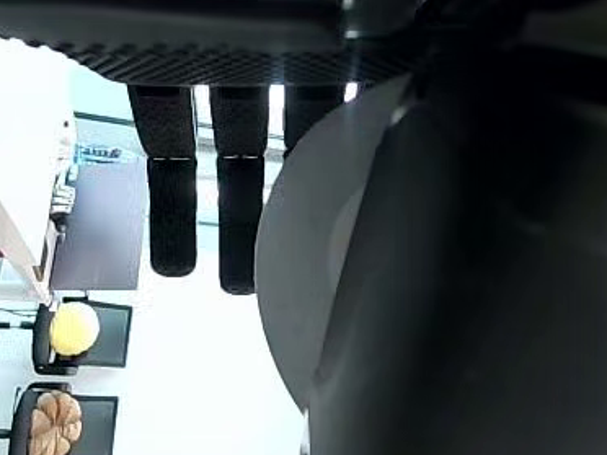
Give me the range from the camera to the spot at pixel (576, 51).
48 mm
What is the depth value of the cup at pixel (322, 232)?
74 mm
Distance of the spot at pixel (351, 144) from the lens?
73 mm
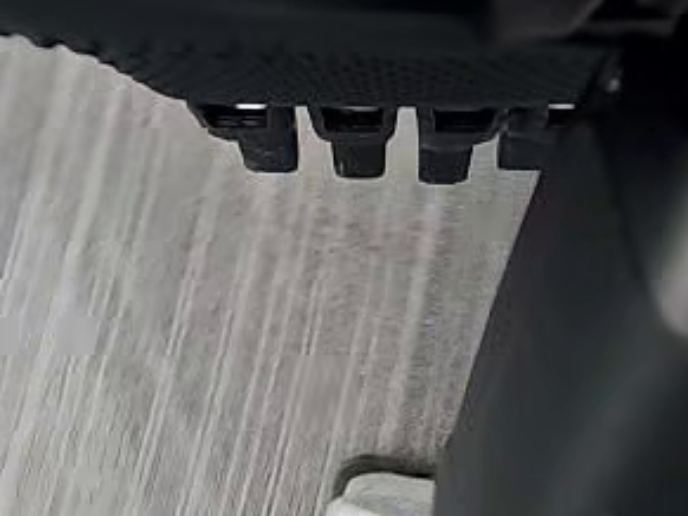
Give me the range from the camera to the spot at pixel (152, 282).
649 mm
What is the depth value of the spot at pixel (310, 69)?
73 mm
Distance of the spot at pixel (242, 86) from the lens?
80 mm
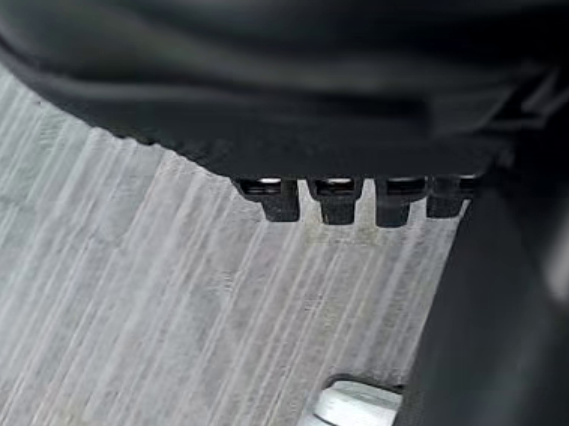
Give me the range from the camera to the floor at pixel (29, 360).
639 mm
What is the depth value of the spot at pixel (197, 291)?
639 mm
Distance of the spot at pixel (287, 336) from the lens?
608 mm
